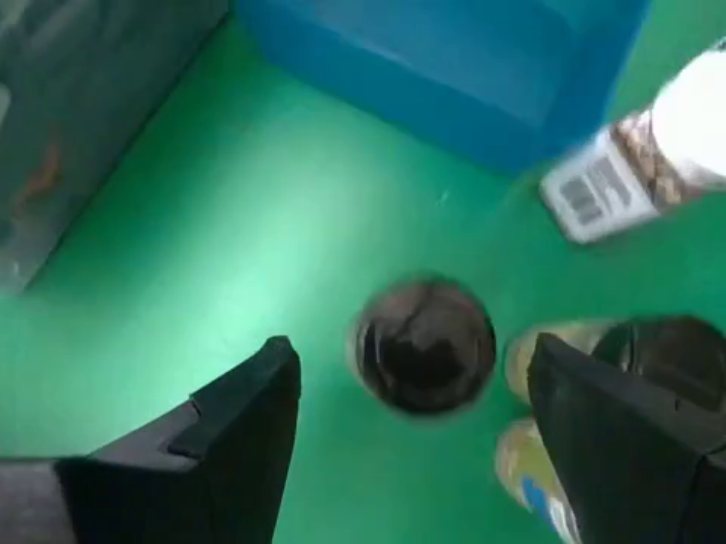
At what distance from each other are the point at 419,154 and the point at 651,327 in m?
0.152

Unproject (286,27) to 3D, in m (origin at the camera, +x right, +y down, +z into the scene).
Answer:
(-0.035, -0.112, 0.225)

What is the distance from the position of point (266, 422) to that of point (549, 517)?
158 mm

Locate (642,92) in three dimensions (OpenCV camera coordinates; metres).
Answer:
(0.165, -0.106, 0.286)

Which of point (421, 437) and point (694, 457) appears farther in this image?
point (421, 437)

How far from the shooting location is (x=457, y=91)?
208 millimetres

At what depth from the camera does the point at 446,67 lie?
0.905ft

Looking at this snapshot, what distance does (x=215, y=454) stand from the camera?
6.1 centimetres

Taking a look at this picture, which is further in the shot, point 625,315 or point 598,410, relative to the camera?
point 625,315

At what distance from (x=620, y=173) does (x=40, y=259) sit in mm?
270

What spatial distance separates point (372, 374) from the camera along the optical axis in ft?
0.480

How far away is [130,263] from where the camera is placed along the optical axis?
249mm

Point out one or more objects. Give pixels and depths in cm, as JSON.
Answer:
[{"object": "lone dark jar", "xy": [425, 346], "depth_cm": 14.5}]

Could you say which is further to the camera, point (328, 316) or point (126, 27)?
point (328, 316)

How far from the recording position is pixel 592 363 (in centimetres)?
8.8

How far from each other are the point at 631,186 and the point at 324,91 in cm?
16.1

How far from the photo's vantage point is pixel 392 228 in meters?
0.263

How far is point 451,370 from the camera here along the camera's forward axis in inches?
5.73
